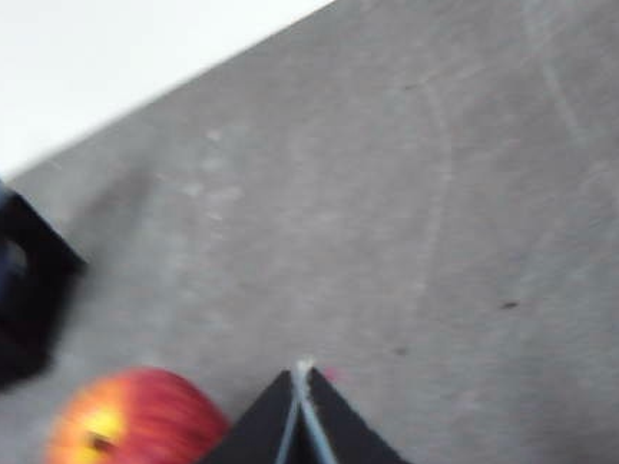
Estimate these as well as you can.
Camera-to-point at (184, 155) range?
0.590 m
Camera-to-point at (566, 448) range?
0.221 m
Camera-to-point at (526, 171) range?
0.344 m
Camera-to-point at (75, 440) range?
0.247 m
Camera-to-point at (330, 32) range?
0.650 m
